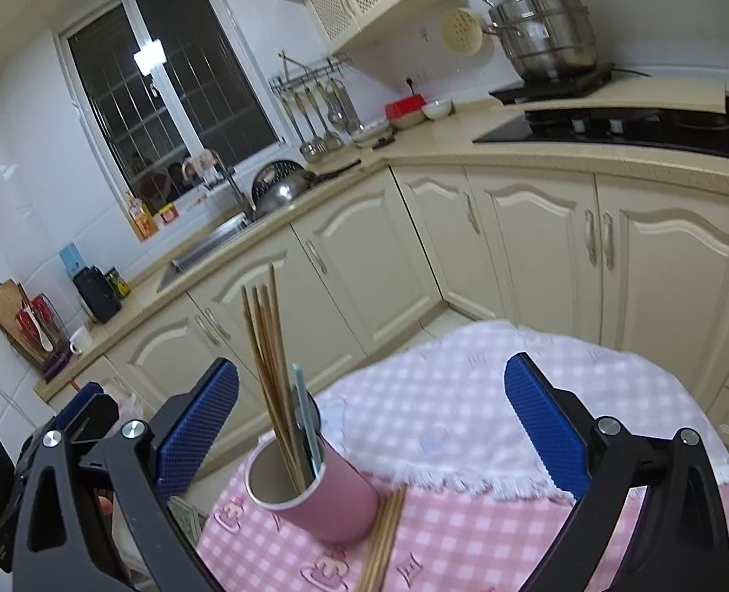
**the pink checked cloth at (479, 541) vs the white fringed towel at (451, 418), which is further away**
Of the pink checked cloth at (479, 541) and the white fringed towel at (451, 418), the one farther from the camera is the white fringed towel.

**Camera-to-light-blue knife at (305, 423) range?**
From the lens, the light-blue knife at (305, 423) is about 22.6 cm away.

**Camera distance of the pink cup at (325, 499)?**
Looking through the camera, the pink cup at (325, 499) is about 22.8 cm away.

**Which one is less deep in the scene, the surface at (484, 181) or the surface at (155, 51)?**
From the camera's viewpoint, the closer of the surface at (484, 181) and the surface at (155, 51) is the surface at (484, 181).

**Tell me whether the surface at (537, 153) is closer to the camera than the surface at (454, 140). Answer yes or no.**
yes

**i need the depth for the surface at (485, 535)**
In camera coordinates, the surface at (485, 535) has a depth of 22.0 cm.

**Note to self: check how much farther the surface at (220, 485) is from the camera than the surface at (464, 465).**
The depth of the surface at (220, 485) exceeds that of the surface at (464, 465) by 93.9 cm.

